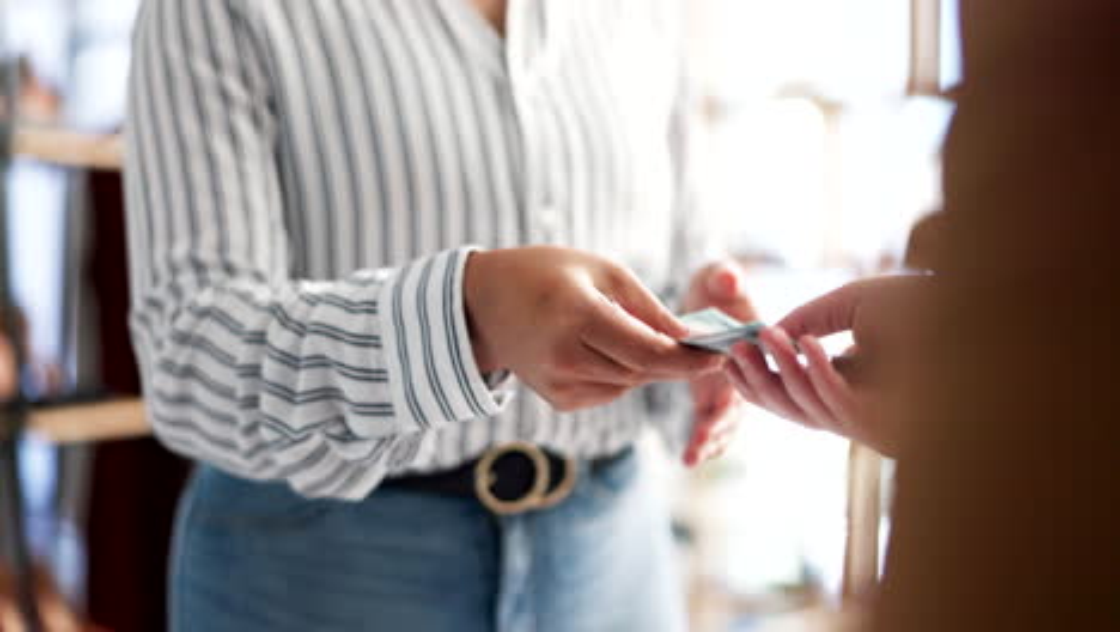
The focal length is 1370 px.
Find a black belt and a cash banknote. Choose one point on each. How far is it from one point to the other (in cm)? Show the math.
Black belt: pixel (506, 477), depth ≈ 103.2 cm
Cash banknote: pixel (719, 331), depth ≈ 76.1 cm
Offset in the image plane ≈ 17.2 cm
Depth offset = 103.2 - 76.1 = 27.1 cm
Distance = √(offset in the image plane² + depth offset²) = √(17.2² + 27.1²) = 32.1 cm
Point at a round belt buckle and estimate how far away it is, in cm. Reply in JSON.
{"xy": [534, 489], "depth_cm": 103.5}
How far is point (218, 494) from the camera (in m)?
1.05
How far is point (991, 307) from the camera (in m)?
0.46
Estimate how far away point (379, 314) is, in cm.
82.6
